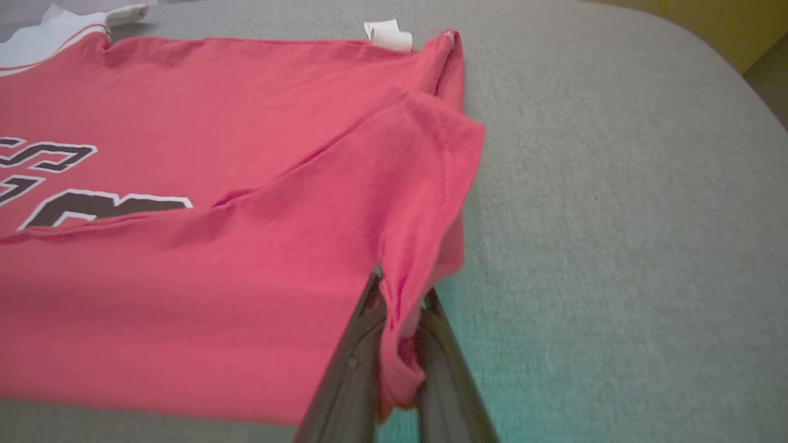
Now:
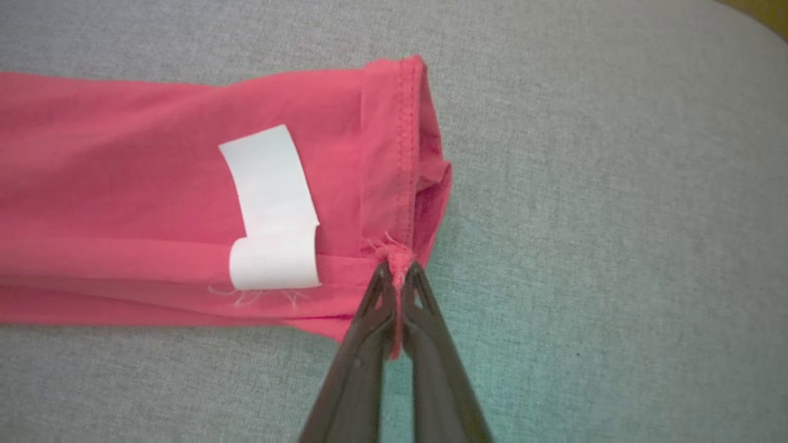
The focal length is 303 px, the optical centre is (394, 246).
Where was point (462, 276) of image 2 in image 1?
[485, 160]
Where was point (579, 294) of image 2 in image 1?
[579, 160]
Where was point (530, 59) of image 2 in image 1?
[487, 38]
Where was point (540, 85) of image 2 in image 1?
[499, 50]
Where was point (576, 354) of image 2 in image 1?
[595, 199]
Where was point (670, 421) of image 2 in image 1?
[694, 239]
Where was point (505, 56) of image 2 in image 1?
[468, 39]
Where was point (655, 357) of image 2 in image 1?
[658, 194]
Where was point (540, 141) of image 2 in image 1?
[511, 77]
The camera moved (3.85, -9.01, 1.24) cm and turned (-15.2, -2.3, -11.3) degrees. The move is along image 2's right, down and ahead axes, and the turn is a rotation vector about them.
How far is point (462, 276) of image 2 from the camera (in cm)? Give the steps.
In image 1: (485, 160)
Lens distortion: small
Corrected for the turn = (485, 160) rotated by (15.2, 2.3, 11.3) degrees = (535, 87)
Shift in y = 87 - 276 = -189 px
Pixels from centre = 87 - 246 = -159 px
Depth = (focal length · move down - pixels from centre · move ahead) / shift = (303 · (-9.01) - (-159) · 1.24) / (-189) = (-2730.03 - (-197.16)) / (-189) = -2532.87 / (-189) = 13.4 cm
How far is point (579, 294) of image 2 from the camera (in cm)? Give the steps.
In image 1: (579, 160)
Lens distortion: small
Corrected for the turn = (579, 160) rotated by (15.2, 2.3, 11.3) degrees = (641, 107)
Shift in y = 107 - 294 = -187 px
Pixels from centre = 107 - 246 = -139 px
Depth = (focal length · move down - pixels from centre · move ahead) / shift = (303 · (-9.01) - (-139) · 1.24) / (-187) = (-2730.03 - (-172.36)) / (-187) = -2557.67 / (-187) = 13.7 cm
